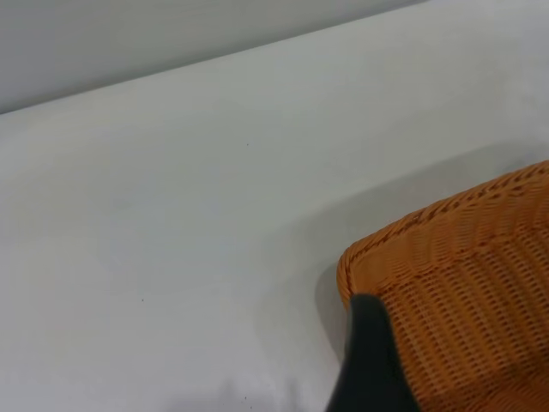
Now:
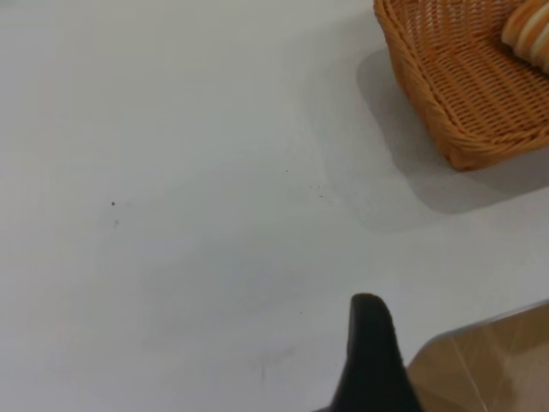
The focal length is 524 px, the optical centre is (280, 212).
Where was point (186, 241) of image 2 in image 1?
out of view
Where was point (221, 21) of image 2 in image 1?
[169, 218]
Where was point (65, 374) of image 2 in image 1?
out of view
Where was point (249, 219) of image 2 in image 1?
out of view
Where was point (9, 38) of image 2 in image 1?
out of view
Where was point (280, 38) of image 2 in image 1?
[233, 244]
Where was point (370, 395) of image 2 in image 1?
on the gripper
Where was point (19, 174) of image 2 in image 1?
out of view
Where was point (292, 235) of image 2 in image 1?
out of view
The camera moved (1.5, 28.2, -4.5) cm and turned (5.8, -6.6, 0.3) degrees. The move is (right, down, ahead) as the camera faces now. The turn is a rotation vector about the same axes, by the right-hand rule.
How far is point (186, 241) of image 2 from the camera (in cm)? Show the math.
Match in image 1: out of view, so can't triangulate
Estimated depth ≈ 47.3 cm
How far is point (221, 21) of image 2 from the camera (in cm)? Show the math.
Match in image 1: (169, 218)
Lens distortion: small
Corrected for the turn = (169, 218) rotated by (-5.8, 6.6, -0.3) degrees = (231, 271)
Parallax in y = 271 − 21 = 250 px
Pixels from centre = 271 − 212 = 59 px
Depth = (focal length × move down − pixels from centre × move ahead) ÷ parallax = (524 × 28.2 − 59 × (-4.5)) ÷ 250 = (14776.8 − (-265.5)) ÷ 250 = 15042.3 ÷ 250 = 60.2 cm
